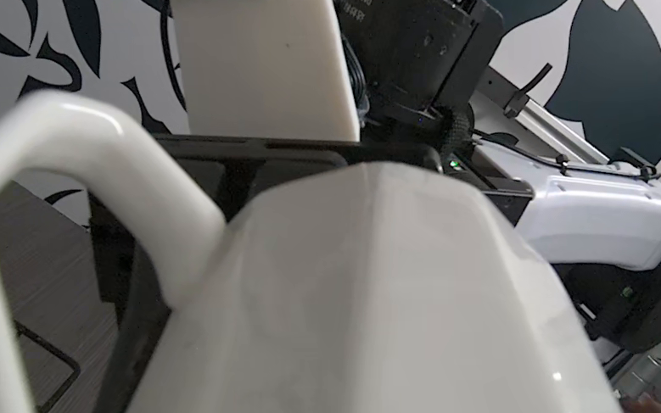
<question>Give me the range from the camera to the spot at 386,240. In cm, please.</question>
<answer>8.3 cm.</answer>
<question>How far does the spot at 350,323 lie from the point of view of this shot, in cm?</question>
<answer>6.8 cm.</answer>
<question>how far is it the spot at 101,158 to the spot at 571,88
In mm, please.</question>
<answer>732 mm.</answer>
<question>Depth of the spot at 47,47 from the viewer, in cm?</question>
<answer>77.4 cm.</answer>
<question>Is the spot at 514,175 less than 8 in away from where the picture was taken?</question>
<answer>No.</answer>
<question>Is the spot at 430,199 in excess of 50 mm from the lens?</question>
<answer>Yes.</answer>
